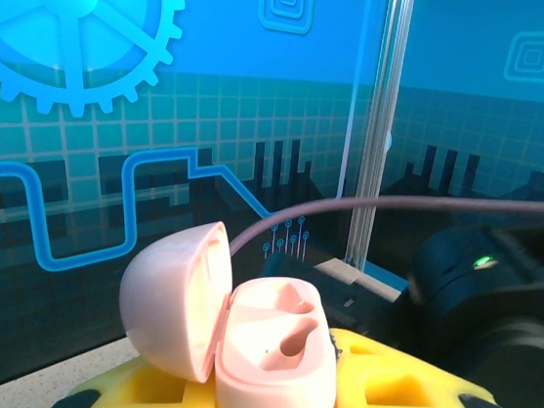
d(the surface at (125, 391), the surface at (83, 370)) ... 56.3 centimeters
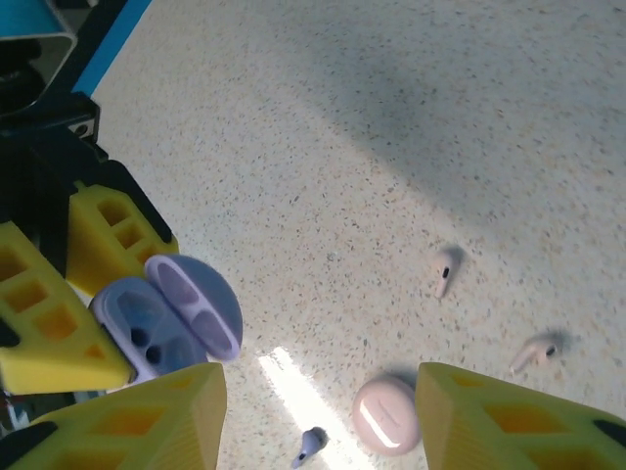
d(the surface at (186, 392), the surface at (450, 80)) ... 29.7 centimeters
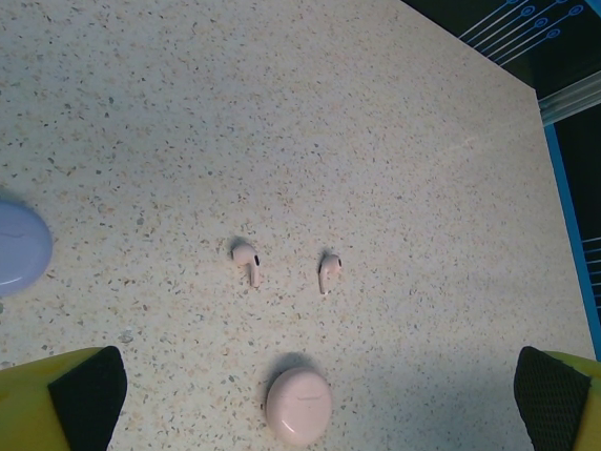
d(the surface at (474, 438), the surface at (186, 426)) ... 28.8 centimeters
